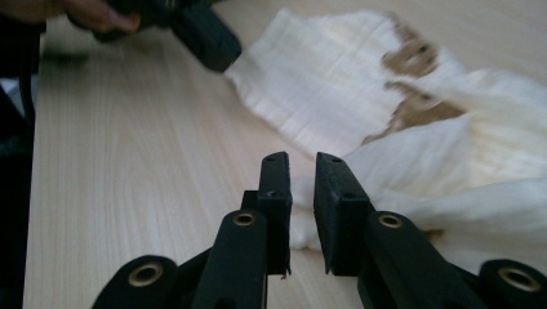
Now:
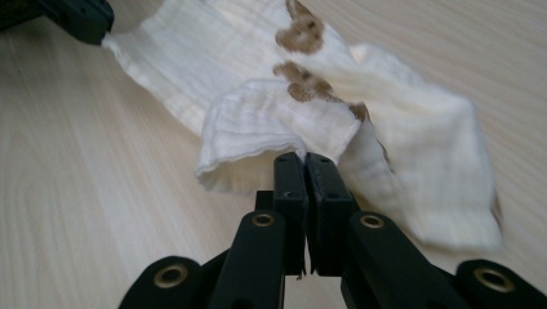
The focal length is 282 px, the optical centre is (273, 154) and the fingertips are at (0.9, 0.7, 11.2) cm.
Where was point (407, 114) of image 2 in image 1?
[542, 139]
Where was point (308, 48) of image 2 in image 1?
[419, 71]
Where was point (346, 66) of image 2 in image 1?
[464, 89]
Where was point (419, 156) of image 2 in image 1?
out of view
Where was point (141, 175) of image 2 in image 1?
[242, 183]
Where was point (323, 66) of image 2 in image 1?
[436, 88]
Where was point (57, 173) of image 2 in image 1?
[160, 171]
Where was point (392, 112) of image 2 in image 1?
[527, 138]
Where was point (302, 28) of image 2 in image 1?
[412, 52]
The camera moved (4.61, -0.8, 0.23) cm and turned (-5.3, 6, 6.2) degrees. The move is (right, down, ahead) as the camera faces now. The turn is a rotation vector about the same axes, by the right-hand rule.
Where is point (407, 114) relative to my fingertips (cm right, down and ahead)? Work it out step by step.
Match in image 1: (542, 139)
Lens distortion: small
Without the rotation = (542, 139) rotated by (5.3, -6, -6.2) degrees = (489, 90)
Shift in x = 489 - 407 = 82 px
Pixels from centre = 489 - 273 = 216 px
Depth = (focal length * move right - pixels from centre * move ahead) / shift = (282 * 4.61 - 216 * 0.23) / 82 = (1300.02 - 49.68) / 82 = 1250.34 / 82 = 15.2 cm
Right of the camera = (x - centre x) * depth / focal length = (407 - 273) * 15.2 / 282 = 7.2 cm
Down from the camera = (y - centre y) * depth / focal length = (114 - 154) * 15.2 / 282 = -2.2 cm
Offset = (right, down, depth) - fingertips = (7.2, -2.2, 15.2) - (0.9, 0.7, 11.2) = (6.3, -2.9, 4.0) cm
Between the fingers? no
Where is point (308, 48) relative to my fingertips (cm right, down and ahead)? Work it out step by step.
Match in image 1: (419, 71)
Lens distortion: small
Without the rotation = (419, 71) rotated by (5.3, -6, -6.2) degrees = (377, 33)
Shift in x = 377 - 308 = 69 px
Pixels from centre = 377 - 273 = 104 px
Depth = (focal length * move right - pixels from centre * move ahead) / shift = (282 * 4.61 - 104 * 0.23) / 69 = (1300.02 - 23.92) / 69 = 1276.1 / 69 = 18.5 cm
Right of the camera = (x - centre x) * depth / focal length = (308 - 273) * 18.5 / 282 = 2.3 cm
Down from the camera = (y - centre y) * depth / focal length = (48 - 154) * 18.5 / 282 = -7.0 cm
Offset = (right, down, depth) - fingertips = (2.3, -7.0, 18.5) - (0.9, 0.7, 11.2) = (1.4, -7.7, 7.3) cm
Between the fingers? no
